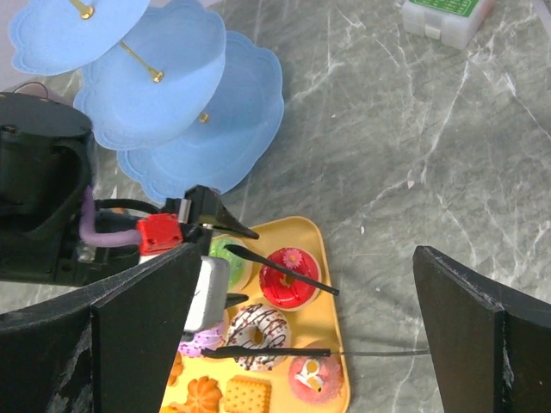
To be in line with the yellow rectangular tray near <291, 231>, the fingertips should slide 29 mm to the left.
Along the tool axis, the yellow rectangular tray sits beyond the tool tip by 177 mm.
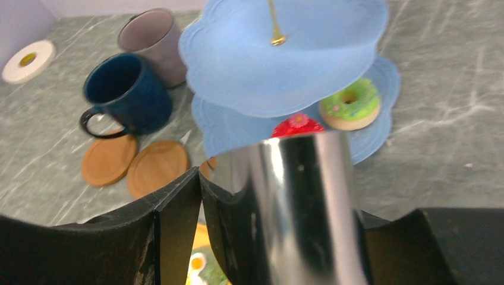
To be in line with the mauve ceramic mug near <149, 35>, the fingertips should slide 166 mm to the left.
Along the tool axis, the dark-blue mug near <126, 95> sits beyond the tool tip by 163 mm.
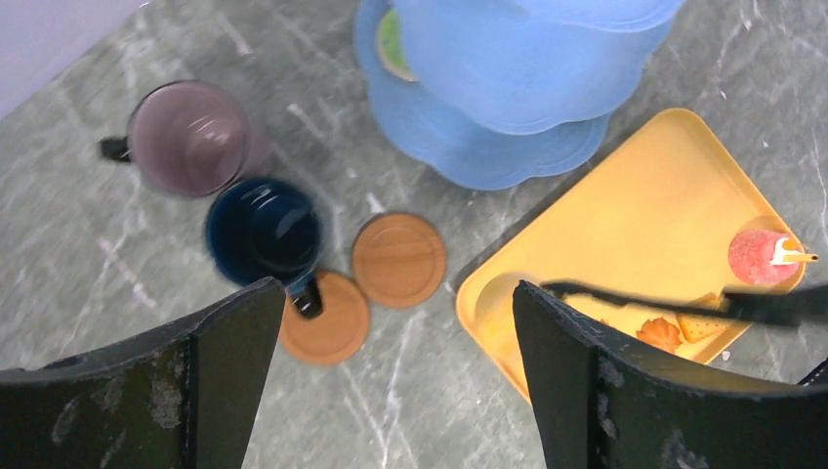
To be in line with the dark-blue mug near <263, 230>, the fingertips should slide 136 mm to the left.
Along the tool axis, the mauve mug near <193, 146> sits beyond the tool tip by 221 mm.
